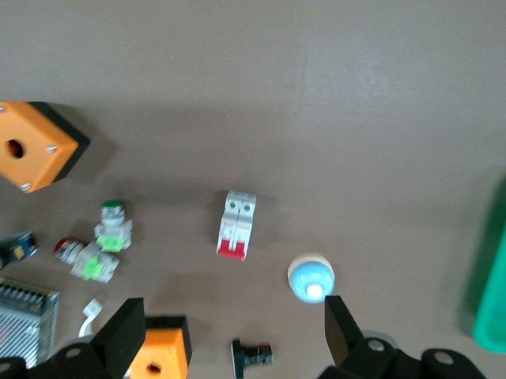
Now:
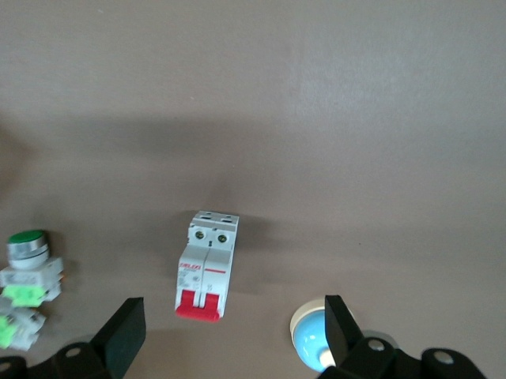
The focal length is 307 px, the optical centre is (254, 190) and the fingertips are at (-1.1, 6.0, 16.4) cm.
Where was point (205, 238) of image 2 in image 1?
[236, 207]
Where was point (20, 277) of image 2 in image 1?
[109, 231]
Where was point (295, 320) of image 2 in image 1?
[292, 267]
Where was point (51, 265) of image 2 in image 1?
[126, 224]
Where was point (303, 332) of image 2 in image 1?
[297, 275]
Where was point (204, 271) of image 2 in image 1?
[236, 228]
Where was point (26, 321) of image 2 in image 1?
[108, 262]
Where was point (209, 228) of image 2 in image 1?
[238, 201]
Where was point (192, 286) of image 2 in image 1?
[228, 237]
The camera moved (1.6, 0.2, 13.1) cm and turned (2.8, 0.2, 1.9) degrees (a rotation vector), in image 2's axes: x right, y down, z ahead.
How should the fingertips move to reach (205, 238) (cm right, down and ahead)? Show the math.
In image 1: (236, 207)
Lens distortion: small
With the camera's turn undone = (236, 207) rotated by (-2.8, -0.2, -1.9) degrees = (236, 223)
Disparity in x = 236 - 205 = 31 px
Pixels from centre = 236 - 254 = -18 px
Depth = (focal length * move right - pixels from centre * move ahead) / disparity = (307 * 1.6 - (-18) * 13.1) / 31 = (491.2 - (-235.8)) / 31 = 727 / 31 = 23.5 cm
Right of the camera = (x - centre x) * depth / focal length = (205 - 254) * 23.5 / 307 = -3.8 cm
Down from the camera = (y - centre y) * depth / focal length = (238 - 190) * 23.5 / 307 = 3.7 cm
From the fingertips = (right, down, depth) - fingertips = (-3.8, 3.7, 23.5) - (-1.1, 6.0, 16.4) = (-2.7, -2.3, 7.1) cm
If I closed now, would that point be between the fingertips? no
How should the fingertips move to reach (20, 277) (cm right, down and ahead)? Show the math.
In image 1: (109, 231)
Lens distortion: small
With the camera's turn undone = (109, 231) rotated by (-2.8, -0.2, -1.9) degrees = (108, 251)
Disparity in x = 108 - 20 = 88 px
Pixels from centre = 108 - 254 = -146 px
Depth = (focal length * move right - pixels from centre * move ahead) / disparity = (307 * 1.6 - (-146) * 13.1) / 88 = (491.2 - (-1912.6)) / 88 = 2403.8 / 88 = 27.3 cm
Right of the camera: about -21.1 cm
Down from the camera: about 7.8 cm
From the fingertips = (right, down, depth) - fingertips = (-21.1, 7.8, 27.3) - (-1.1, 6.0, 16.4) = (-20.0, 1.8, 10.9) cm
If I closed now, would that point be between the fingertips? no
